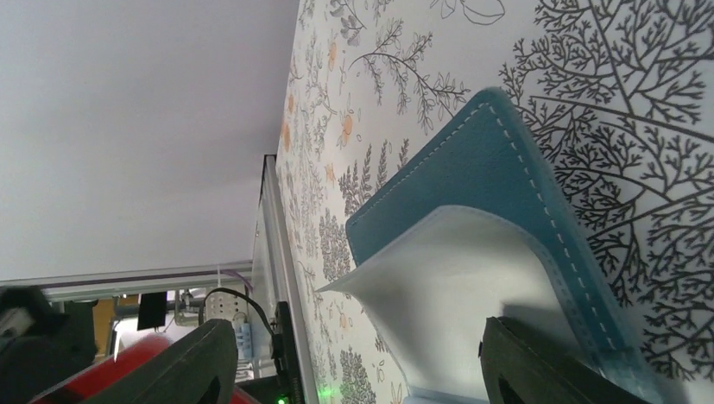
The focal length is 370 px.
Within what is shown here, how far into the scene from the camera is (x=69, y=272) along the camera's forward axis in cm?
59.9

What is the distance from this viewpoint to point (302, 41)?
1.042 ft

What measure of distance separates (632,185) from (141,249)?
0.67 metres

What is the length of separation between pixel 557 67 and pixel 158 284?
71.5cm

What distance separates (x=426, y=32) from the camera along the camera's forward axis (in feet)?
0.46

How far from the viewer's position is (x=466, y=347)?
0.11 meters

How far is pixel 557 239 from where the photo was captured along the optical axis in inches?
3.06

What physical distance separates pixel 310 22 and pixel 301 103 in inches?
2.57

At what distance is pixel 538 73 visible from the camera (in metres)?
0.09

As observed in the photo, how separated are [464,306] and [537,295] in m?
0.03

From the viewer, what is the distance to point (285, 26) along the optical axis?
1.265ft

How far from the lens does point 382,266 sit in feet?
0.40

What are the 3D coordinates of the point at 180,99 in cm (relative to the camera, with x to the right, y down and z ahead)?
(-20.1, -11.6, 41.9)

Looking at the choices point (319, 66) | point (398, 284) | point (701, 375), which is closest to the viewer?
point (701, 375)

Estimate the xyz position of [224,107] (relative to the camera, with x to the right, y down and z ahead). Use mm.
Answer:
(-159, -113, 442)

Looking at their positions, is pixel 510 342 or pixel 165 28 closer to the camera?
pixel 510 342

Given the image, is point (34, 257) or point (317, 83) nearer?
point (317, 83)

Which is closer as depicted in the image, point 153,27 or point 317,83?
point 317,83

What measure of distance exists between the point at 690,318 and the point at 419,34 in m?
0.12

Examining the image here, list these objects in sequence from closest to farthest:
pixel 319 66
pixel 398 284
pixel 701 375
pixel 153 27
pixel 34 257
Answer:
pixel 701 375 → pixel 398 284 → pixel 319 66 → pixel 153 27 → pixel 34 257

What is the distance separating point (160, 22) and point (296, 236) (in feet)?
0.80

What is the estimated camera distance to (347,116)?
220 mm

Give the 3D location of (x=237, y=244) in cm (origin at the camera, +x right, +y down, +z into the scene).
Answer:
(-21.4, 7.7, 66.2)
